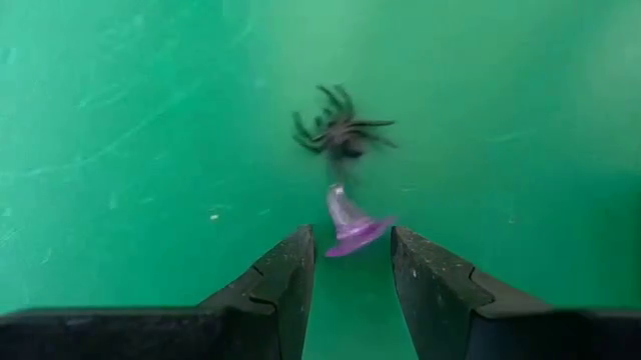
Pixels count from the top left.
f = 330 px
the black spider up/down from approach axis (gripper frame): 0.033 metres up
TCP lateral offset to the black spider: 0.004 metres to the left
the black spider forward separation from the jaw tips along the tool axis: 0.015 metres
